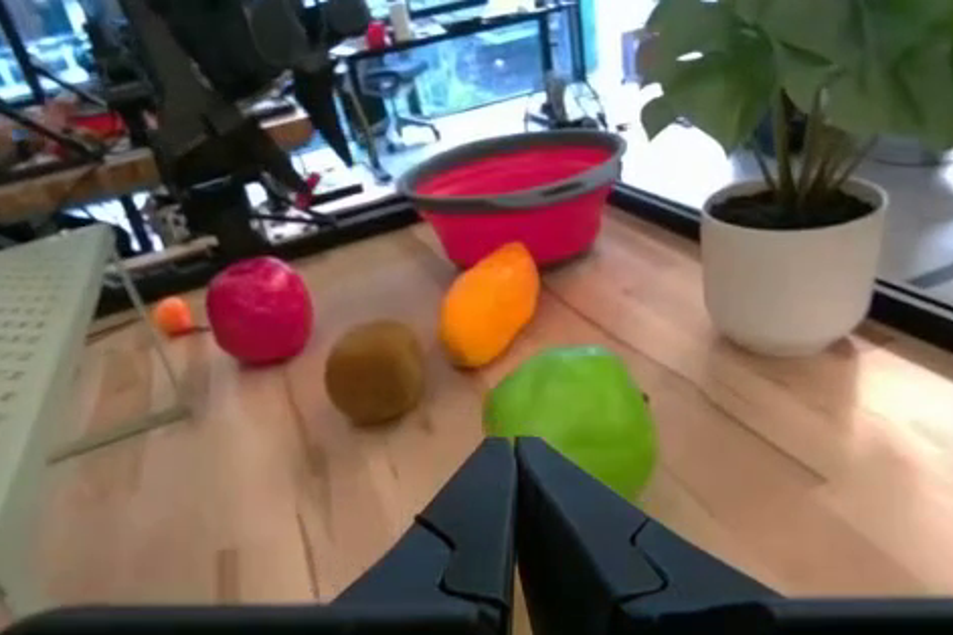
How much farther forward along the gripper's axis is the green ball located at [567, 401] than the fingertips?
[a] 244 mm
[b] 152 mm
b
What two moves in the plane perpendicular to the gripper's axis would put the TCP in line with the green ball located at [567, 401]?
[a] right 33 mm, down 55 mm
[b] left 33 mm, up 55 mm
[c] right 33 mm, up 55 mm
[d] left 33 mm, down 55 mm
a
